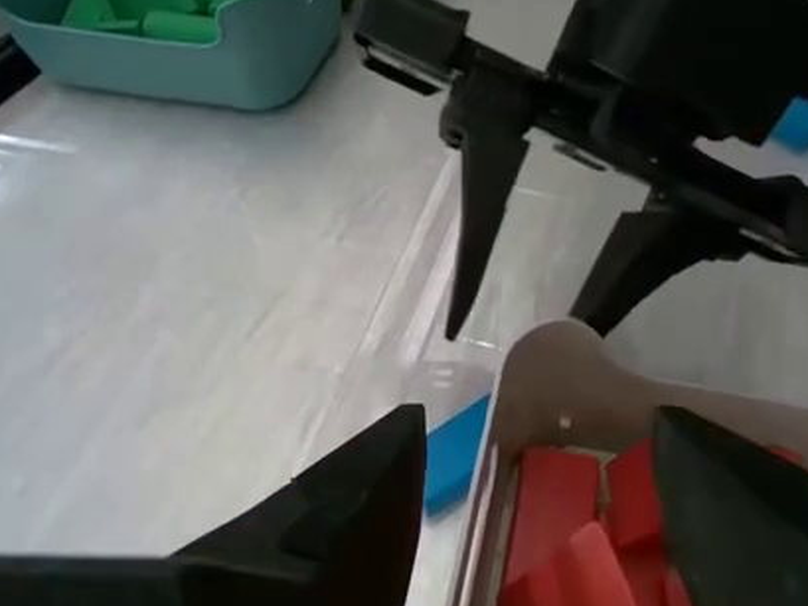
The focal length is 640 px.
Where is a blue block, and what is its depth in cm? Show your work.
Location: (457, 437)
Edges: (436, 511), (461, 412)
Span in the image = sqrt((461 - 436)^2 + (511 - 412)^2) = 102 px
Physical span: about 4.0 cm
Distance from the camera = focal length * physical span / span in the image = 640 * 4.0 / 102 = 25.1 cm
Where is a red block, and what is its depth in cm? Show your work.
Location: (633, 486)
Edges: (625, 452), (639, 546)
Span in the image = sqrt((639 - 625)^2 + (546 - 452)^2) = 95 px
Physical span: about 3.3 cm
Distance from the camera = focal length * physical span / span in the image = 640 * 3.3 / 95 = 22.2 cm
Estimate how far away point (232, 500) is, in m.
0.258
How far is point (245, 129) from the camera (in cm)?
40.1
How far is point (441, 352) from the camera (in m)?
0.301
